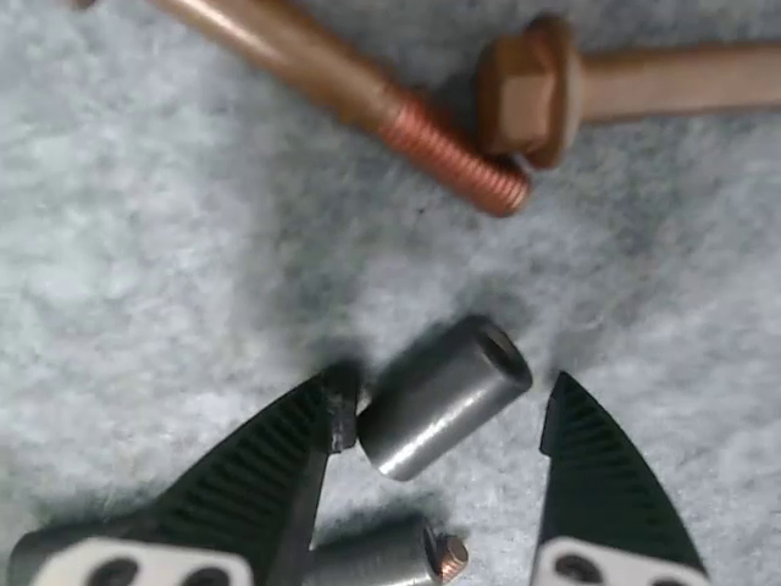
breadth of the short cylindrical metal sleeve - 2cm
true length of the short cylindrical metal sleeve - 4cm
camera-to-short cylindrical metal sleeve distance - 10cm
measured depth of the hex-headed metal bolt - 8cm
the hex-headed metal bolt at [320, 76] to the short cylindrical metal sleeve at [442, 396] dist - 6cm
